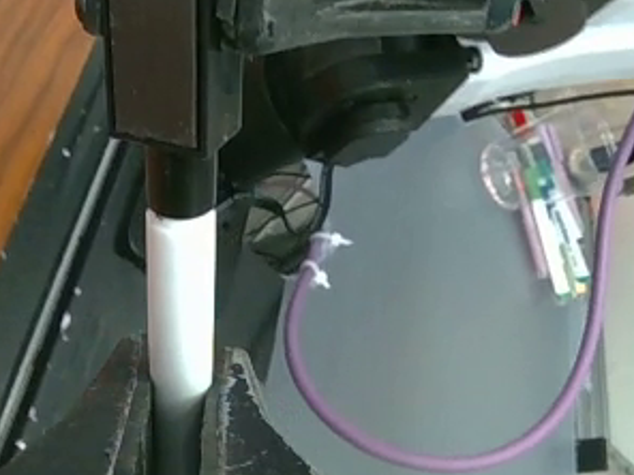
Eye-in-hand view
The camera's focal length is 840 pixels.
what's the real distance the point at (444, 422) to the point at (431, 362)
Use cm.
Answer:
4.1 centimetres or so.
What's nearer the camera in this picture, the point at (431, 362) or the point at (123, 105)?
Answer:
The point at (123, 105) is closer to the camera.
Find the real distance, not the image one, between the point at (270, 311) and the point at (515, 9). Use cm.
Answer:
Estimated: 32.4 centimetres.
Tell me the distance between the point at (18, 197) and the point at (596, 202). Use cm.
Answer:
roughly 71.2 centimetres
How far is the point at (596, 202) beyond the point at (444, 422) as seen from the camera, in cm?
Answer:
The point at (596, 202) is farther by 34.0 centimetres.
